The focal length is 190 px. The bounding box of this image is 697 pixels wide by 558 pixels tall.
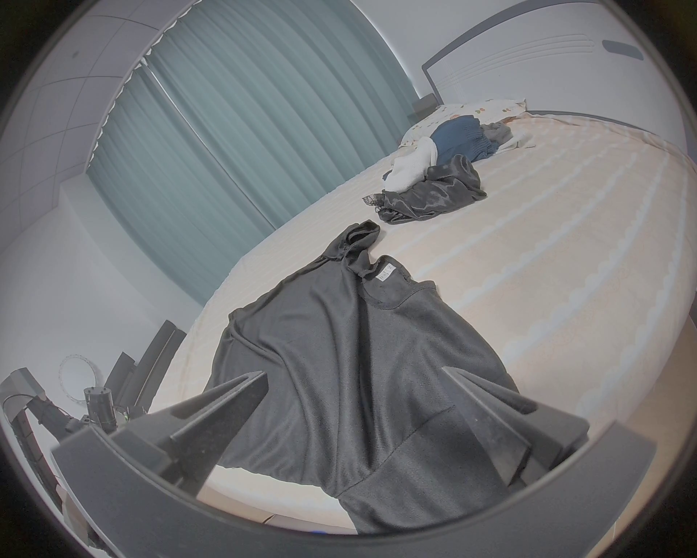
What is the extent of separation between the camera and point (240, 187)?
1437 mm

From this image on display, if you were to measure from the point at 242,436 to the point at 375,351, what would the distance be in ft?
0.794

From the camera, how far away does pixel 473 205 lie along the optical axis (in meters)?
0.285

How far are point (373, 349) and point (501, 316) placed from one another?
140 millimetres

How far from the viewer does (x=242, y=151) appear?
4.148ft

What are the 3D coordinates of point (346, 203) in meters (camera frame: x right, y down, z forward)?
(-0.006, -0.309, 0.739)

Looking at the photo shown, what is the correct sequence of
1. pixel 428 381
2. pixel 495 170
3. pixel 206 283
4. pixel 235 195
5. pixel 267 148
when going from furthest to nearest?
pixel 206 283 → pixel 235 195 → pixel 267 148 → pixel 495 170 → pixel 428 381

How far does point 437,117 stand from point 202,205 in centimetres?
204.3

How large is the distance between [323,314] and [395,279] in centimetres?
12.6

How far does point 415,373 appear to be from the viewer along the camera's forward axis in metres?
0.159

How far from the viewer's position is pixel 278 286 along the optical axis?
470 mm

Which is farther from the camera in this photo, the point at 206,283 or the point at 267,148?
the point at 206,283

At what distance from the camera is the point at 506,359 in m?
0.123

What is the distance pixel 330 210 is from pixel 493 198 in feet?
2.142

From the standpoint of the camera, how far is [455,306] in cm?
18.9

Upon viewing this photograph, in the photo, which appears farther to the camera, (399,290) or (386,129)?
(386,129)

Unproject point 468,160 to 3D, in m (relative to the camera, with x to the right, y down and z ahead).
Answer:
(0.230, -0.226, 0.284)

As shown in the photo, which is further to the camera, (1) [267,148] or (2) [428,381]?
(1) [267,148]

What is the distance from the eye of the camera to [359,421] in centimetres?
15.2

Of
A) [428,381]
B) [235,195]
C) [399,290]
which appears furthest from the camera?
[235,195]

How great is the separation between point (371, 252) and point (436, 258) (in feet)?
0.450

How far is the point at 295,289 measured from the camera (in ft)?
1.376

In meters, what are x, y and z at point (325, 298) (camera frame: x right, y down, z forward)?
(-0.039, 0.033, 0.324)
